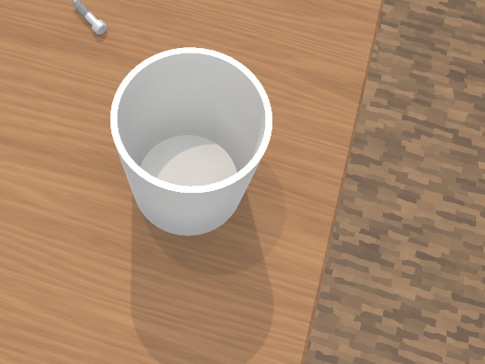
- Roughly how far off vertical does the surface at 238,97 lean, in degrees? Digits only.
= 3
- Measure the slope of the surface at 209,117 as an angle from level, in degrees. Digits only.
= 87
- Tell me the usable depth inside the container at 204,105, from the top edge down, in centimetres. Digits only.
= 7.6
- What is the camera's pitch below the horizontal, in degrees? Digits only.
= 69
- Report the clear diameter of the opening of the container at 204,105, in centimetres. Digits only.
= 6.2
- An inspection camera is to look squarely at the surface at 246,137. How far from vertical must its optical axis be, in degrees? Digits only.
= 87
